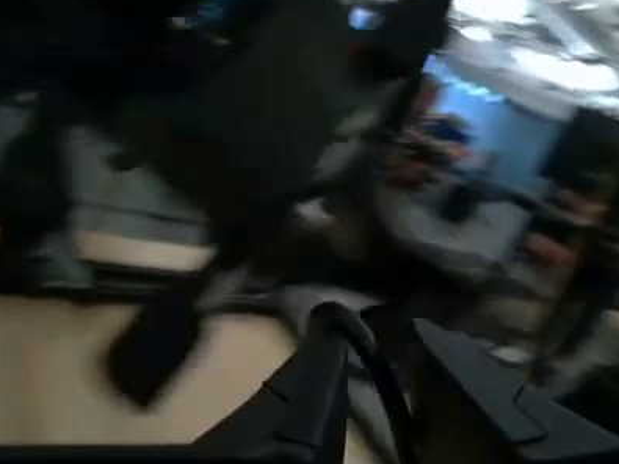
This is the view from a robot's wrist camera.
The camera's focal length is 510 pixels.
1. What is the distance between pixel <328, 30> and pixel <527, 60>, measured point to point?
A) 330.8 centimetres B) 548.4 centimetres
B
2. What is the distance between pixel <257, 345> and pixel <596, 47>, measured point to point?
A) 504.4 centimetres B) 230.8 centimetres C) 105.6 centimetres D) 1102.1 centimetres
A
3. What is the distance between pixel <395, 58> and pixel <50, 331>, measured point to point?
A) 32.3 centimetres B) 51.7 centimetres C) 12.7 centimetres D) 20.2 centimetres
B
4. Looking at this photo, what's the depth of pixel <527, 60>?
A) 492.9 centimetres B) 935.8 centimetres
A
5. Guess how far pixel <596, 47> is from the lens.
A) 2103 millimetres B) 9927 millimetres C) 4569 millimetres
C
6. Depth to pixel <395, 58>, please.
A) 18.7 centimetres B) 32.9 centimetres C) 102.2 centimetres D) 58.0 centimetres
A
